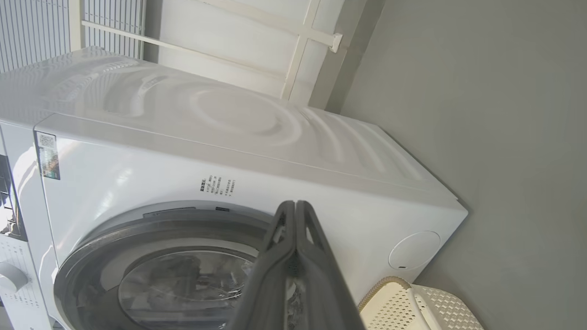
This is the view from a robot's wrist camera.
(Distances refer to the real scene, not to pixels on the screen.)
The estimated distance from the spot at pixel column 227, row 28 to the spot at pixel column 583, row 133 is 104.7 cm.
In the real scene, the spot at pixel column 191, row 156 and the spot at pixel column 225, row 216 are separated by 9.1 cm, point to point.
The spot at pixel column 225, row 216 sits 36.4 cm from the camera.
